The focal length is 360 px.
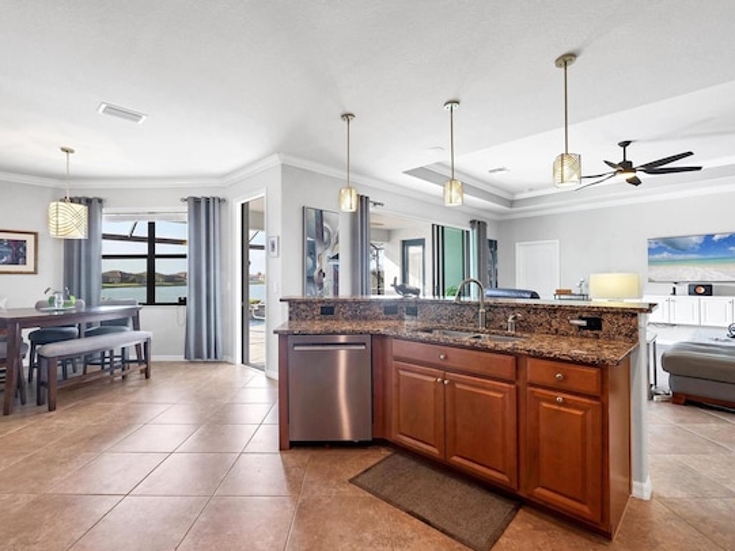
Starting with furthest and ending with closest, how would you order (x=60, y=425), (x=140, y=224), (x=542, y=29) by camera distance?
(x=140, y=224)
(x=60, y=425)
(x=542, y=29)

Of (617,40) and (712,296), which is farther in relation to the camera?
(712,296)

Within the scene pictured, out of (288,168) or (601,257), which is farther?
(601,257)

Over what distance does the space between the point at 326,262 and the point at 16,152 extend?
3744 mm

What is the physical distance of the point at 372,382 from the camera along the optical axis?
261cm

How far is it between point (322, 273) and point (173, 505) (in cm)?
303

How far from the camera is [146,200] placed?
5.19 m

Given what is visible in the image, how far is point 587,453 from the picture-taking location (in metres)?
1.71

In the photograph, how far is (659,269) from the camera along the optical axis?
677cm

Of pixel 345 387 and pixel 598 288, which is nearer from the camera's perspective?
pixel 345 387

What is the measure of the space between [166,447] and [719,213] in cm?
850

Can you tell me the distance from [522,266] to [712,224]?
3119mm

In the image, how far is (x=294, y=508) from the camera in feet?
6.28

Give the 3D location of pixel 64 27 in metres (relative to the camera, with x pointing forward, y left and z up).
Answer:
(2.03, 1.77, 1.45)

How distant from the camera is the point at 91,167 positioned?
4527 millimetres

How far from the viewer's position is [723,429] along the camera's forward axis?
2.98 m

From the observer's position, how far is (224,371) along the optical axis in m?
4.73

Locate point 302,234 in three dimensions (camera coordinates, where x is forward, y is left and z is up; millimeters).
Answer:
(4426, 819, 508)

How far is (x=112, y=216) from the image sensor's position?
525 cm

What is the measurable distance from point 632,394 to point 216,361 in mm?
4870

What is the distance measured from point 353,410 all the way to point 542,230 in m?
7.01

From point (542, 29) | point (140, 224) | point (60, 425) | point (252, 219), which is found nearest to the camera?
point (542, 29)

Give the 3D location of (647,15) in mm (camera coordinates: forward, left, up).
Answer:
(2107, -1551, 1448)
